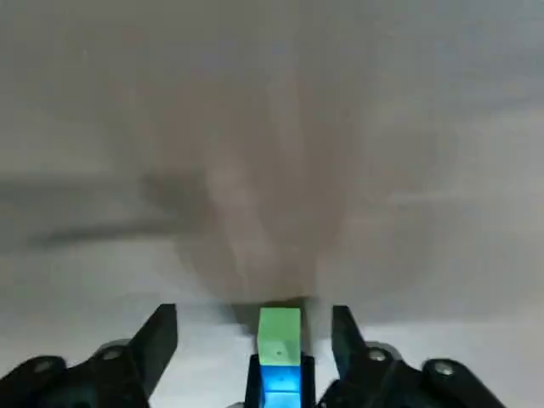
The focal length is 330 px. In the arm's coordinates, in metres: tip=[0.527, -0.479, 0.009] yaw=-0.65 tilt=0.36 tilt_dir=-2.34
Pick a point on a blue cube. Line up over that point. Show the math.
Blue cube: at (280, 396)
Spot straight below the gripper: (256, 315)
Error right in the picture ~ 0.013 m
Error up in the picture ~ -0.033 m
Picture right, in the arm's axes = (cos(yaw), sin(yaw)) = (cos(-0.65), sin(-0.65)) = (0.796, -0.605)
Picture up, in the arm's axes = (-sin(yaw), cos(yaw)) = (0.605, 0.796)
Move = error right * picture right + error up * picture up = 0.013 * (0.796, -0.605) + (-0.033) * (0.605, 0.796) = (-0.010, -0.034) m
New position = tip + move = (0.527, -0.479) + (-0.010, -0.034) = (0.517, -0.513) m
Distance to move = sqrt((-0.010)**2 + (-0.034)**2) = 0.035 m
Lined up before moving (within 0.02 m)? 0.035 >= 0.02, so no
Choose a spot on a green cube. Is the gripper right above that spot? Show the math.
Green cube: at (279, 336)
Spot straight below the gripper: (256, 315)
Error right in the picture ~ 0.011 m
Error up in the picture ~ 0.000 m
Picture right, in the arm's axes = (cos(yaw), sin(yaw)) = (cos(-0.65), sin(-0.65)) = (0.796, -0.605)
Picture up, in the arm's axes = (-sin(yaw), cos(yaw)) = (0.605, 0.796)
Move = error right * picture right + error up * picture up = 0.011 * (0.796, -0.605) + 0.000 * (0.605, 0.796) = (0.009, -0.007) m
New position = tip + move = (0.527, -0.479) + (0.009, -0.007) = (0.536, -0.486) m
Distance to move = sqrt(0.009**2 + (-0.007)**2) = 0.011 m
Lined up (within 0.02 m)? 0.011 < 0.02, so yes
